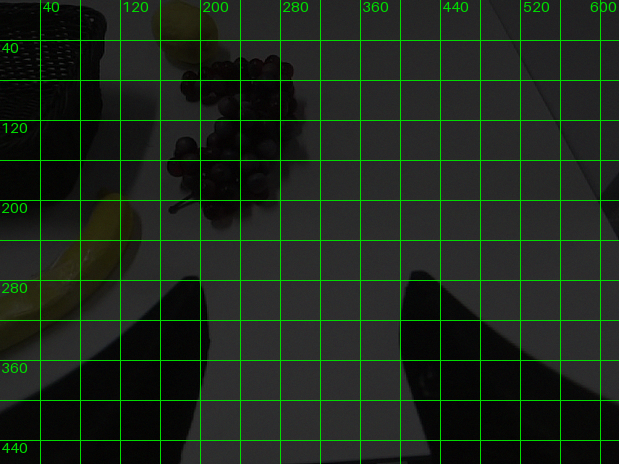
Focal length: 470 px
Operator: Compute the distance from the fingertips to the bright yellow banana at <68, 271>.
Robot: 0.305 metres.
